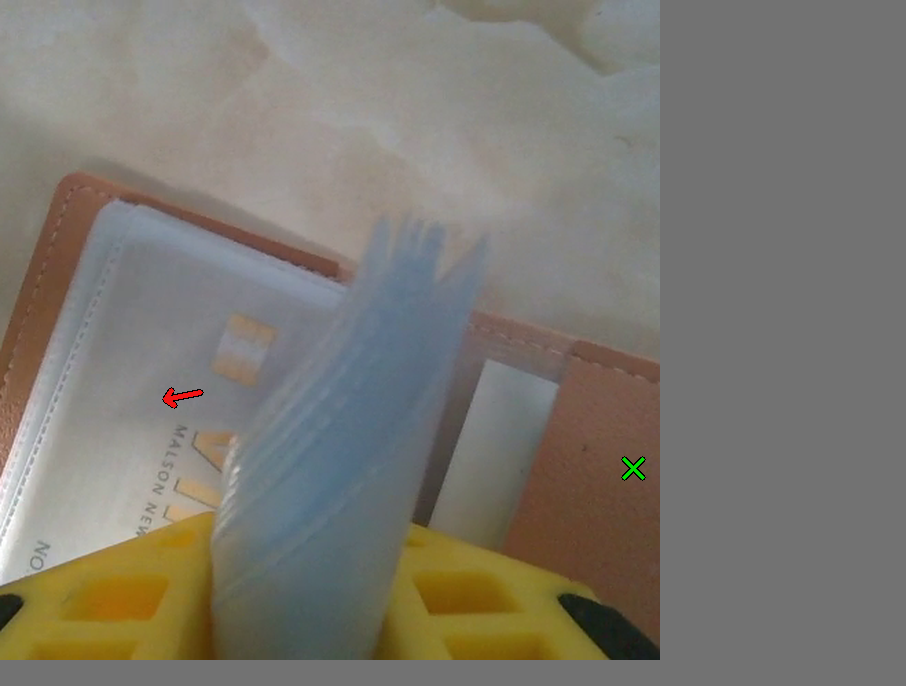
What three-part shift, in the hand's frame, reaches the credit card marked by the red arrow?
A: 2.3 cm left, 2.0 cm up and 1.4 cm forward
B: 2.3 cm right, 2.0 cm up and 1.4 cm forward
A
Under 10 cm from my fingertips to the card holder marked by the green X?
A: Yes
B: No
A
